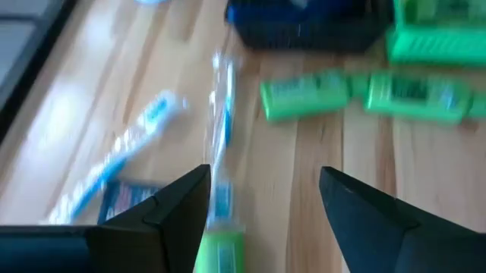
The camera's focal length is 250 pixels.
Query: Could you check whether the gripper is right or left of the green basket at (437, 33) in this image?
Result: left
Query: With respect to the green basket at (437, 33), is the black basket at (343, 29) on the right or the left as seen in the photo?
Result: left
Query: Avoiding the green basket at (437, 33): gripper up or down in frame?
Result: down
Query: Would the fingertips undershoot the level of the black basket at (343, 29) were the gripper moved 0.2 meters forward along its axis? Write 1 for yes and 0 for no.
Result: 0
